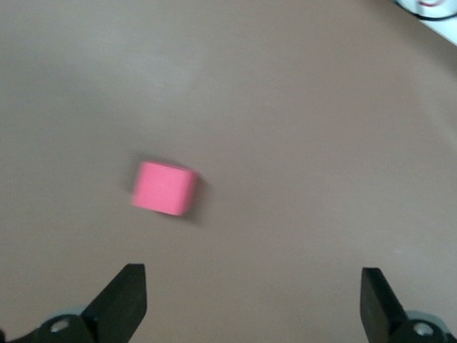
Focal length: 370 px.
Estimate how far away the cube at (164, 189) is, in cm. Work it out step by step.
Physical size ≈ 6.4 cm
Edge pixels: (159, 212), (171, 164)
Size in the image = √((171 − 159)² + (212 − 164)²) = 49 px
Distance = focal length × physical size ÷ size in the image = 370 × 6.4 ÷ 49 = 48.3 cm
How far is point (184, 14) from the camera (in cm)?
54.4
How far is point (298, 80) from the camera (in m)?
0.546
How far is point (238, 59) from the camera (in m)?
0.544
